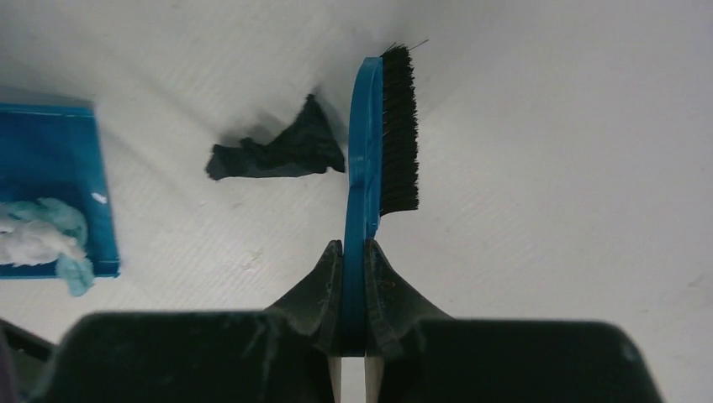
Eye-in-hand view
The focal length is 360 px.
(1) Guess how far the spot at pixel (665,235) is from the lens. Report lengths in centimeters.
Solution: ~24.7 cm.
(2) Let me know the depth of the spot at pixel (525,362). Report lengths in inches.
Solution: ~1.2 in.
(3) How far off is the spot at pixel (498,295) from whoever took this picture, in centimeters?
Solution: ~27.6 cm.
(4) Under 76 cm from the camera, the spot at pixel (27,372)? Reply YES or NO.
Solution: YES.
